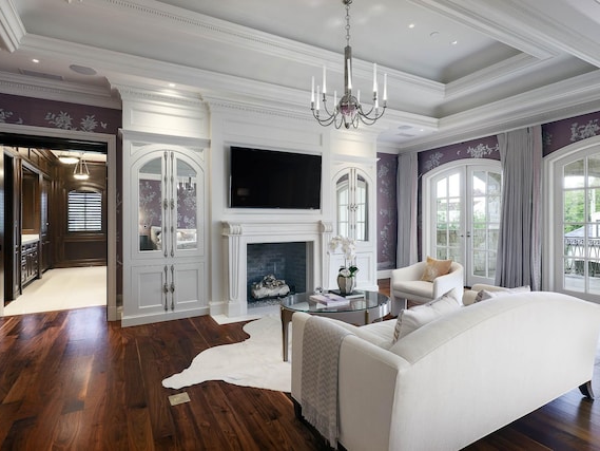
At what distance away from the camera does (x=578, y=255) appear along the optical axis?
474cm

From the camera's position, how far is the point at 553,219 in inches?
195

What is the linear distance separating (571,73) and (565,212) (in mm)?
1772

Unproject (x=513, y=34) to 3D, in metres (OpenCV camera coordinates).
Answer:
(1.99, -1.79, 3.36)

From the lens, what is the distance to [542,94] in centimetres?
451

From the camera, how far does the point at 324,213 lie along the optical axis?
5.18 metres

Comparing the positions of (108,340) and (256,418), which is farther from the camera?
(108,340)

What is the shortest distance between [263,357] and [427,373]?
192 centimetres

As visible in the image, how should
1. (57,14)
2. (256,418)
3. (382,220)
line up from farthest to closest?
1. (382,220)
2. (57,14)
3. (256,418)

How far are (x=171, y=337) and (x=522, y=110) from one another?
531 cm

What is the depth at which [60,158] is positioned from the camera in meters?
7.90

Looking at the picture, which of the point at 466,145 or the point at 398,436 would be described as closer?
the point at 398,436

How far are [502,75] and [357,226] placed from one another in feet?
8.99

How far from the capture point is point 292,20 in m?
3.61

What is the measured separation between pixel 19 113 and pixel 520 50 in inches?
217

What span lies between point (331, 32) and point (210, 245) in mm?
2802

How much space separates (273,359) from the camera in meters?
3.06

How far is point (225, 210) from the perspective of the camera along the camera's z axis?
446 cm

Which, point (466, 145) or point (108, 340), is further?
point (466, 145)

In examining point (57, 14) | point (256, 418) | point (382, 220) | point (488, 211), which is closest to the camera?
point (256, 418)

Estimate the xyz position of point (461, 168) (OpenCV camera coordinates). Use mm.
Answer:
(2813, -993, 6245)

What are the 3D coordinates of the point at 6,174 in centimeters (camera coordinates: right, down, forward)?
(-415, -72, 500)

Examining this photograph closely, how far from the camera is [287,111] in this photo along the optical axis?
4.76 meters
